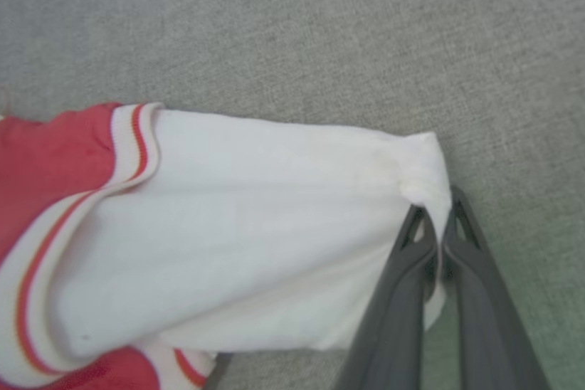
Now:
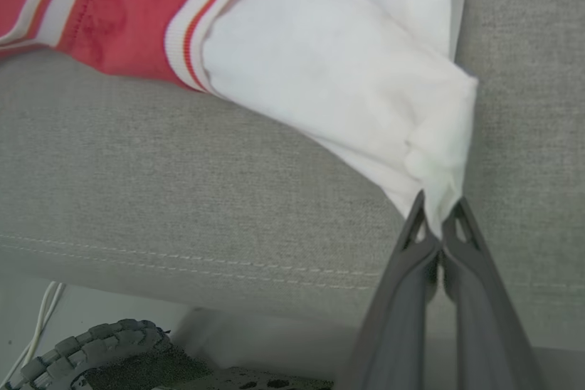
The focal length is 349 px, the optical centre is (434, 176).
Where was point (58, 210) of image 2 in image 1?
out of view
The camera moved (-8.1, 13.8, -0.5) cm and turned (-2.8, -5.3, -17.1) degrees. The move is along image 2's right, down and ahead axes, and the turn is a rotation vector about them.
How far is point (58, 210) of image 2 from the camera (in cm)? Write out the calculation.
Match in image 1: out of view, so can't triangulate
Depth by eye ≈ 18.2 cm
